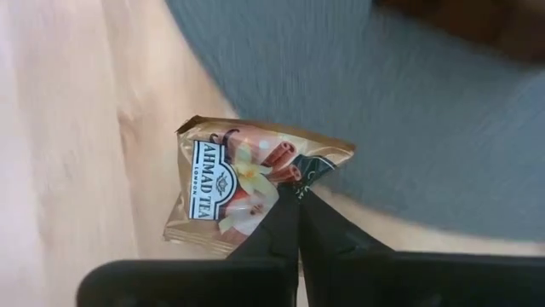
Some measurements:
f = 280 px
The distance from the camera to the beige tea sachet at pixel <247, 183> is 4.4 inches.
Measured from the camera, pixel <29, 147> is 5.1 inches away.
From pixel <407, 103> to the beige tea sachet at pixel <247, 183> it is 3.0 inches.
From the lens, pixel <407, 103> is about 4.7 inches away.
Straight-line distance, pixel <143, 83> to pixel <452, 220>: 5.9 inches.
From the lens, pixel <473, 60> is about 4.7 inches away.
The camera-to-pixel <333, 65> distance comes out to 4.8 inches.
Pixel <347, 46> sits 4.8 inches from the camera.
